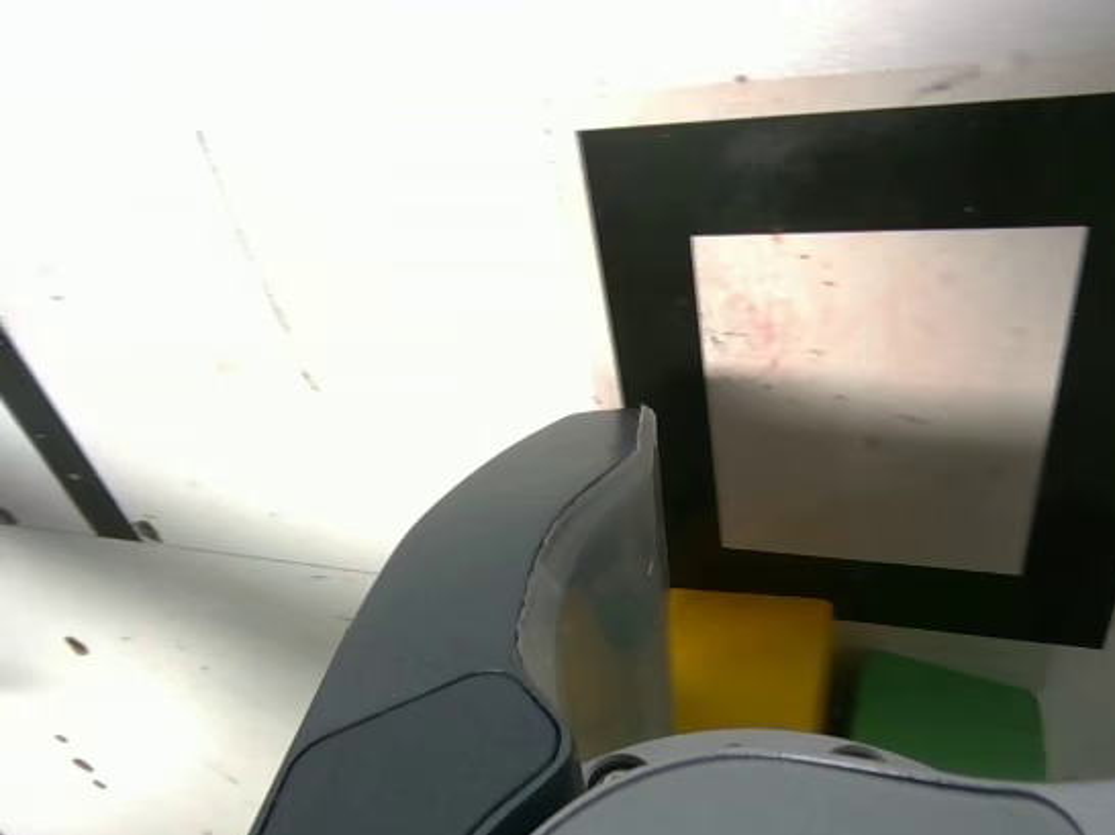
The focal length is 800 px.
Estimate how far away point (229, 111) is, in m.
0.149
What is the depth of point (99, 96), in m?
0.156
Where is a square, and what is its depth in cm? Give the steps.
Position in the image: (883, 366)
Edges: (709, 402), (1052, 402)
Size in the image = 1052 − 709 = 343 px
True size ≈ 6.1 cm
Depth = focal length × true size / size in the image = 800 × 6.1 / 343 = 14.2 cm
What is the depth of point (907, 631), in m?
0.177
